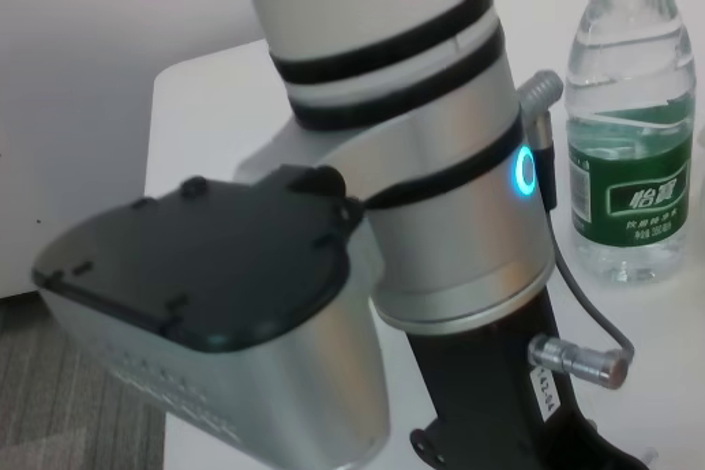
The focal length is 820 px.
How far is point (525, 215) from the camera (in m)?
0.183
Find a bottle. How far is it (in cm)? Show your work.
Position in the image: (629, 89)
Endpoints: (569, 141), (692, 141)
Apparent size = 692 - 569 = 123 px
Actual size ≈ 5.6 cm
Depth = focal length * actual size / apparent size = 820 * 5.6 / 123 = 37.3 cm
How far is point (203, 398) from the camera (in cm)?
12.8
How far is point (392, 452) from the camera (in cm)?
39.9
